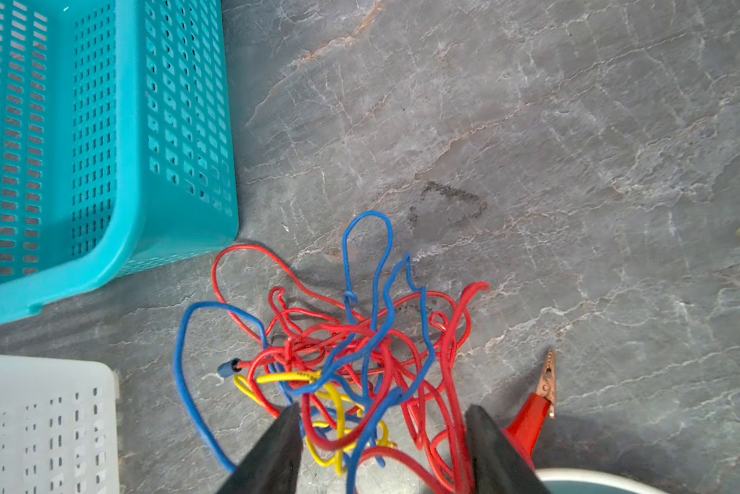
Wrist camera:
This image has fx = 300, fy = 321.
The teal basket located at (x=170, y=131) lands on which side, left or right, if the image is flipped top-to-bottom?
left
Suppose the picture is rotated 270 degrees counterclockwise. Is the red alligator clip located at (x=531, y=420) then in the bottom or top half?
bottom
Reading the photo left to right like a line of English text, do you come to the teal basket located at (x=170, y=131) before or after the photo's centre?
before
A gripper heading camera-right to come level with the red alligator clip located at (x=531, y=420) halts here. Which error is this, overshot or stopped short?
stopped short
